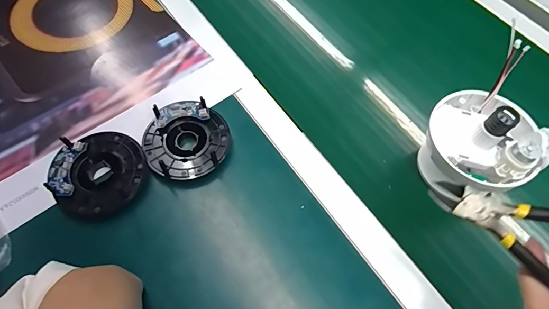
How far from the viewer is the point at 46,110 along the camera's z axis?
46.2 cm

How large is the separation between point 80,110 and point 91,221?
161 millimetres

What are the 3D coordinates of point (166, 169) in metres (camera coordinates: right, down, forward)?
(-0.124, 0.017, 0.408)

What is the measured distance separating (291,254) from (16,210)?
310mm

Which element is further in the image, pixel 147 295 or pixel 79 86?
pixel 79 86

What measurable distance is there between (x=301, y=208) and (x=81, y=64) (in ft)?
1.206

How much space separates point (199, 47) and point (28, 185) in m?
0.281

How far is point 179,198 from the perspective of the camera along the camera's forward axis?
41.3 cm

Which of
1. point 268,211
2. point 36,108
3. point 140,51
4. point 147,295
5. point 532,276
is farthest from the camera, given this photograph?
point 140,51

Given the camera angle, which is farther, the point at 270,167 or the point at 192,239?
the point at 270,167

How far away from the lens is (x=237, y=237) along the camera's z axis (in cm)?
39.2

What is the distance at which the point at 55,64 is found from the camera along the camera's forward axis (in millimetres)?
504

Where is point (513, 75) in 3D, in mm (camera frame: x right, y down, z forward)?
(590, -194, 875)

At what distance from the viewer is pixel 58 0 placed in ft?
1.862

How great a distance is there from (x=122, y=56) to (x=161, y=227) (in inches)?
10.36

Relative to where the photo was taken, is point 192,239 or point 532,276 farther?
point 192,239

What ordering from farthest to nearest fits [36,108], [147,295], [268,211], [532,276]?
[36,108] > [268,211] > [147,295] > [532,276]

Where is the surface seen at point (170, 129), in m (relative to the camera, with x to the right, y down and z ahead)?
(-0.128, -0.030, 0.436)

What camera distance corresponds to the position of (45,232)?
0.387m

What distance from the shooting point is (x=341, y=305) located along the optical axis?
1.195ft

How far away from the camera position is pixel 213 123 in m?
0.441

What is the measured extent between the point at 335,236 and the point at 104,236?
0.252 m

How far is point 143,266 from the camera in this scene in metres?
0.376
